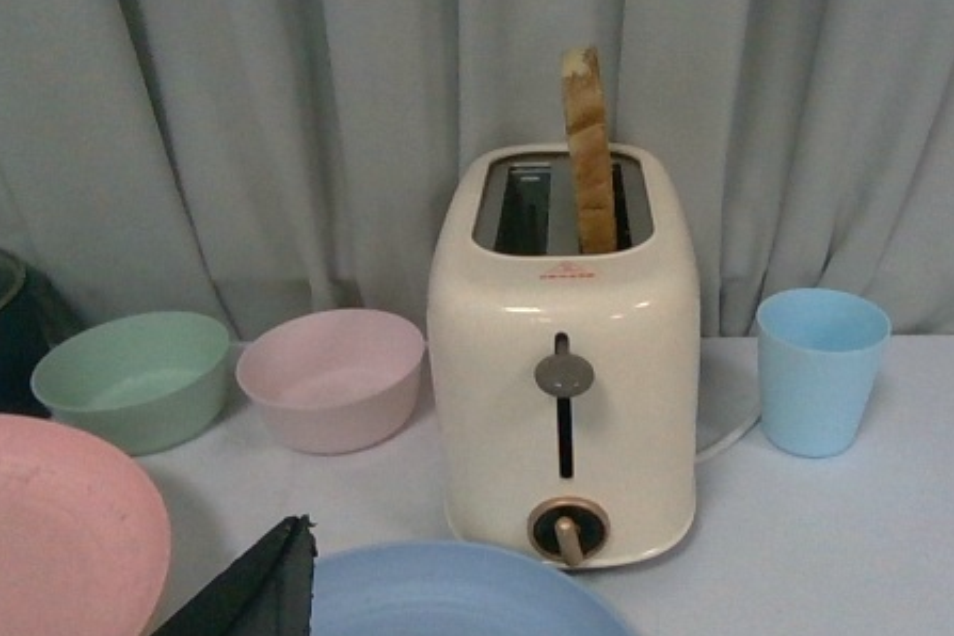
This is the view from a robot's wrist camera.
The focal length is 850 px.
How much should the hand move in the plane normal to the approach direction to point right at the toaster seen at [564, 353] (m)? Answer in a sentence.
The in-plane displacement from the gripper axis to the toaster seen at [564, 353] amounts to 0.006 m left and 0.117 m down.
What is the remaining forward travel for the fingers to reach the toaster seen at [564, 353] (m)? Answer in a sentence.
The forward distance from the fingertips along the tool axis to the toaster seen at [564, 353] is 0.228 m.
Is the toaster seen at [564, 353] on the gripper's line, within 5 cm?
nope
